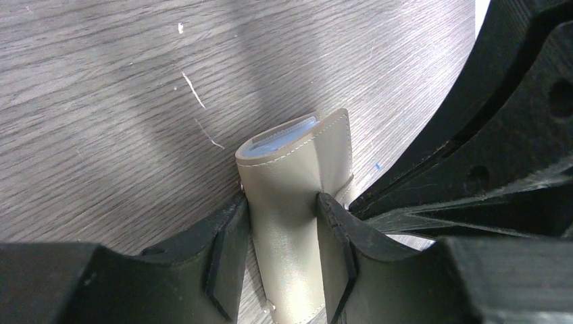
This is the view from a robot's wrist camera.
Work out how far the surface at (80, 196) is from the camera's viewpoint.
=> 10.2 centimetres
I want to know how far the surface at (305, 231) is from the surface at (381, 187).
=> 4.5 centimetres
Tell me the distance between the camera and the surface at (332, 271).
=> 9.5 centimetres
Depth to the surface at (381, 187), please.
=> 12.6 centimetres
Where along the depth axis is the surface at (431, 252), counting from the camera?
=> 3.8 centimetres
